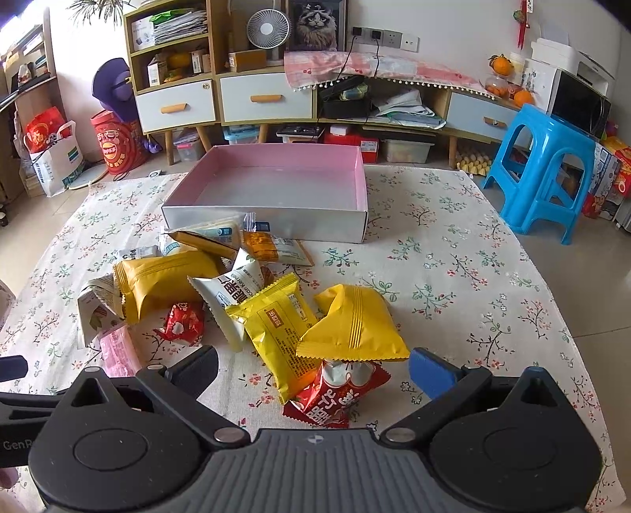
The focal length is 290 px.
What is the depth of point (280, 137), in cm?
118.2
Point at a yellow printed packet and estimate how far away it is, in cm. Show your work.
Position in the image: (277, 316)
Edges: (258, 353), (315, 317)
Apparent size = √((315 − 258)² + (353 − 317)²) = 67 px
Physical size ≈ 5.3 cm
Depth = focal length × physical size ÷ apparent size = 290 × 5.3 ÷ 67 = 22.9 cm
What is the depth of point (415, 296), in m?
0.29
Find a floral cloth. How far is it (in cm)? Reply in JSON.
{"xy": [305, 68], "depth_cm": 88.9}
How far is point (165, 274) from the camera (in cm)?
24.0
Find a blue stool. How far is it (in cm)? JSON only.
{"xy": [529, 186], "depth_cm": 80.0}
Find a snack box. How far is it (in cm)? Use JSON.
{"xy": [310, 193], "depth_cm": 41.8}
